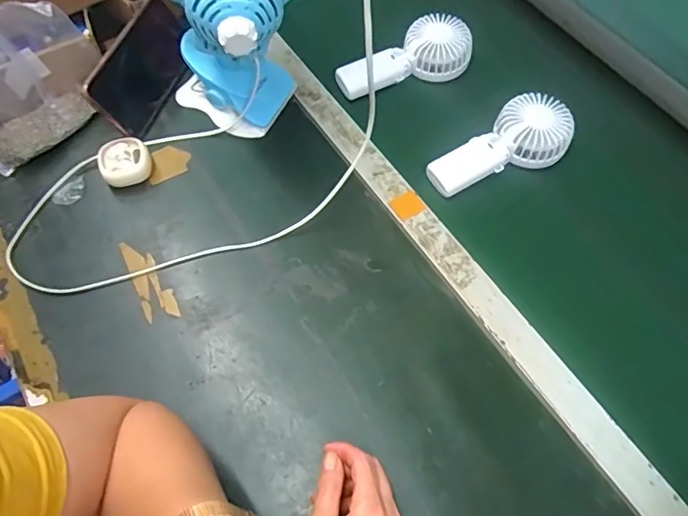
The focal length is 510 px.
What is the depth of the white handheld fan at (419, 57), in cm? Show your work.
Opposite edges: (336, 69), (472, 41)
True size ~ 17.9 cm
Apparent size = sqrt((472 - 336)**2 + (69 - 41)**2) = 139 px
Depth = focal length * true size / apparent size = 510 * 17.9 / 139 = 65.7 cm
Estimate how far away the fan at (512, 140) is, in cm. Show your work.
Opposite edges: (445, 197), (565, 104)
True size ~ 17.5 cm
Apparent size = sqrt((565 - 445)**2 + (197 - 104)**2) = 152 px
Depth = focal length * true size / apparent size = 510 * 17.5 / 152 = 58.7 cm
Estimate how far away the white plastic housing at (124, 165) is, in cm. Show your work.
Opposite edges: (97, 162), (152, 162)
True size ~ 6.4 cm
Apparent size = 152 - 97 = 55 px
Depth = focal length * true size / apparent size = 510 * 6.4 / 55 = 59.3 cm
